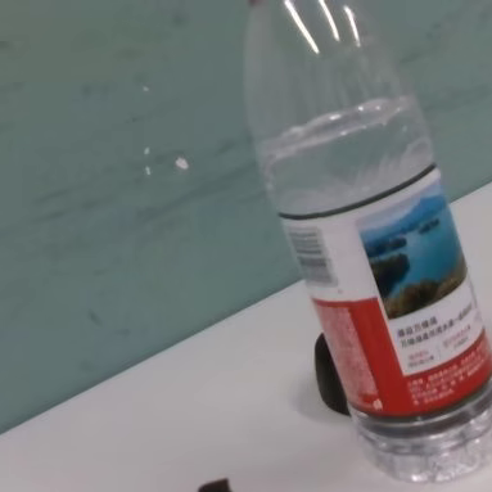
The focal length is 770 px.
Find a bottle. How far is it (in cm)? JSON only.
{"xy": [338, 122], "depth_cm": 27.0}
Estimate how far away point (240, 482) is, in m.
0.377
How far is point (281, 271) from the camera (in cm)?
61.2
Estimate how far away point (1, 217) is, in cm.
52.3
